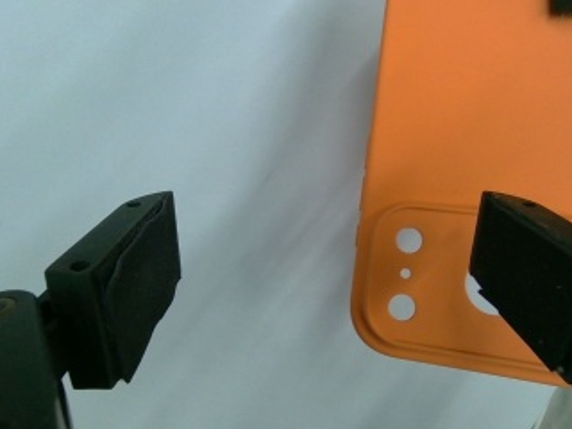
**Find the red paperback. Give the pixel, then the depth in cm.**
not in the image

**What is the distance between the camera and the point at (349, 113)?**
19.0 cm

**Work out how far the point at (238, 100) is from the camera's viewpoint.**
18.0 cm

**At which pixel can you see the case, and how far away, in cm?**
(496, 124), 11.9 cm

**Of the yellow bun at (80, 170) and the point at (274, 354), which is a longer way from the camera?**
not found

